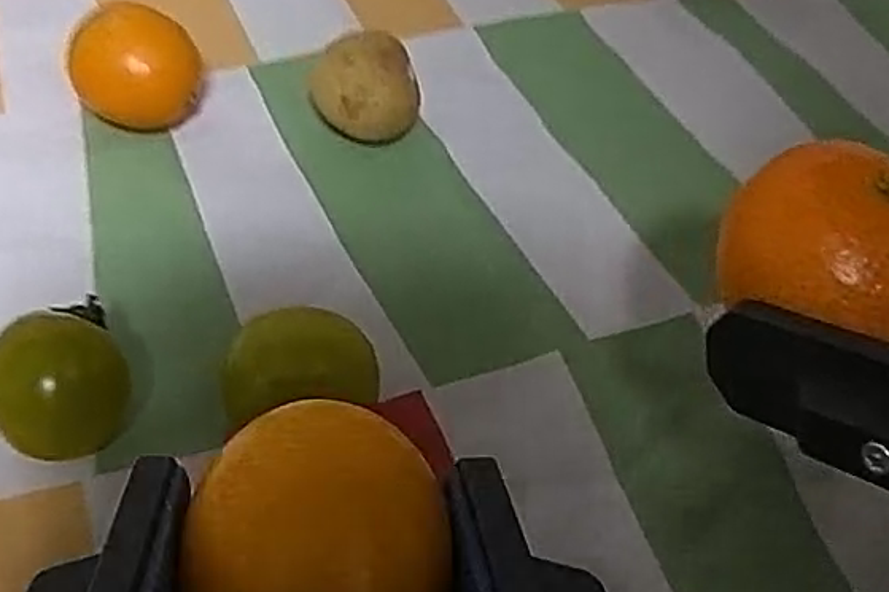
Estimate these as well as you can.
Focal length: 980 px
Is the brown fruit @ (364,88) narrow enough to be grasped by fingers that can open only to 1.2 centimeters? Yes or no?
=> No.
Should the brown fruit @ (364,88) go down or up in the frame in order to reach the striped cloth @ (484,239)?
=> Down.
